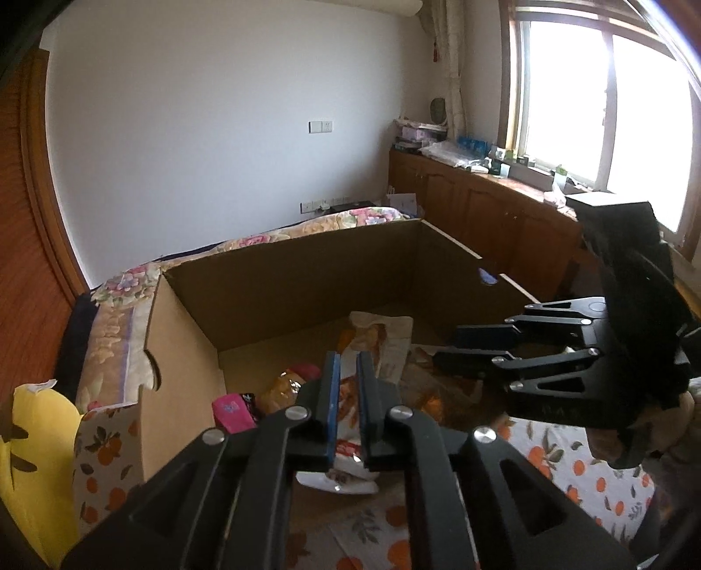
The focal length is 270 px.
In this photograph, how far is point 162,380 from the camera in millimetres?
146

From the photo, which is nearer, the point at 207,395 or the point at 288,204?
the point at 207,395

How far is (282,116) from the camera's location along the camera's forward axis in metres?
1.459

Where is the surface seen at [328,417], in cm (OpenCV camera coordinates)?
(-0.6, 4.0, 7.8)

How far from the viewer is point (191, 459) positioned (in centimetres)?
5.4

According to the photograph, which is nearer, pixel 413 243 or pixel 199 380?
pixel 199 380

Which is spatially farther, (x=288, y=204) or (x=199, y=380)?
(x=288, y=204)

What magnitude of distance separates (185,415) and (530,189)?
1702 mm

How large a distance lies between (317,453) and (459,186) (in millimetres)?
1715

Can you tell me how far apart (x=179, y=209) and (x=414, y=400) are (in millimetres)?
1834

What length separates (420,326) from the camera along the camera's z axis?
34.0cm

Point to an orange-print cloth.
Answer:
(569, 447)

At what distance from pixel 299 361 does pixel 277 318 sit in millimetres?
57

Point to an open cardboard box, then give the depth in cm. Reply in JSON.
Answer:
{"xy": [306, 280], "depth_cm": 29.7}

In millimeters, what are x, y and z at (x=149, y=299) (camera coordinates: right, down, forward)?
(-671, 30, 728)

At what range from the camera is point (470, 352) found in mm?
160

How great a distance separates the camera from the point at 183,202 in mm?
1463

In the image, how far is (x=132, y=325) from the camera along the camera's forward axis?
619 mm

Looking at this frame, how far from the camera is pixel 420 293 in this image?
1.137 ft

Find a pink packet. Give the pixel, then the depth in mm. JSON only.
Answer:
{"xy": [231, 407], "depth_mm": 208}
